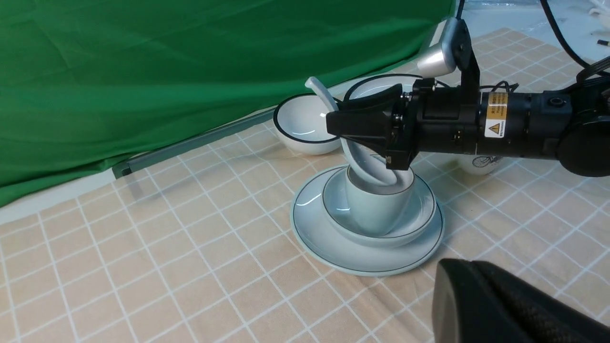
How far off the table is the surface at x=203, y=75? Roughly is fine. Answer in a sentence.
It's 3 in up.
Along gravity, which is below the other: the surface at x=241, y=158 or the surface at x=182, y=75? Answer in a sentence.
It's the surface at x=241, y=158.
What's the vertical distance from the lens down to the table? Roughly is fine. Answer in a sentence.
It's 16 in up.
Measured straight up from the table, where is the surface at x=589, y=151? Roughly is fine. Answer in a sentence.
Its height is 7 in.
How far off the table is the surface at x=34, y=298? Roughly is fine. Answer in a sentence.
Its height is 0 in.
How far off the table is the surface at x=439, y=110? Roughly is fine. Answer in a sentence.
Its height is 7 in.
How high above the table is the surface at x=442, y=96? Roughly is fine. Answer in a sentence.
It's 7 in up.
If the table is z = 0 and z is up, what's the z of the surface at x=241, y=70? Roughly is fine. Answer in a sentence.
It's 3 in up.
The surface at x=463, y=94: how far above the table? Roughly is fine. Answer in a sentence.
Its height is 8 in.
